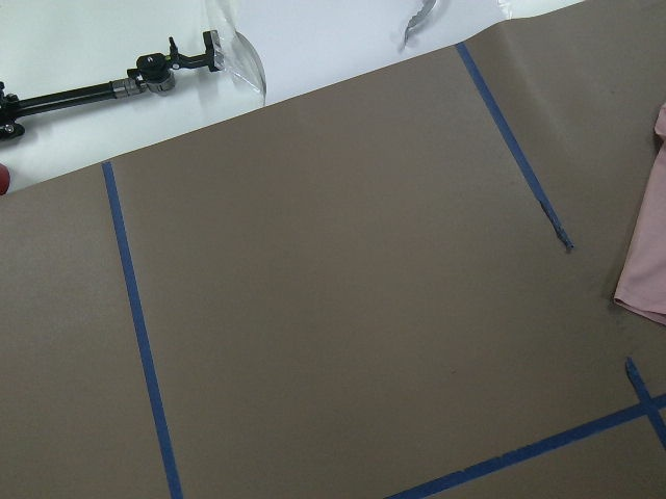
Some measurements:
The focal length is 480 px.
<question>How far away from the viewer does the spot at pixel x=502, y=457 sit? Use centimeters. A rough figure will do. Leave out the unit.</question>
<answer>40</answer>
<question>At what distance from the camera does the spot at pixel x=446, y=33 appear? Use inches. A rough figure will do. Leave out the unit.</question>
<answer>26</answer>
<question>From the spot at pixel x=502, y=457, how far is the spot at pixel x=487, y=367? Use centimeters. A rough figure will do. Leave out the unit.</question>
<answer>7</answer>
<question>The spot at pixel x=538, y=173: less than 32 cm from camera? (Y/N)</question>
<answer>N.</answer>
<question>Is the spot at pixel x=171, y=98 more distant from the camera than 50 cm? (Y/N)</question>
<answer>Y.</answer>
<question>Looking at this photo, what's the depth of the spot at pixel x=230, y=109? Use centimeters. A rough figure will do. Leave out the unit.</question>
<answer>64</answer>
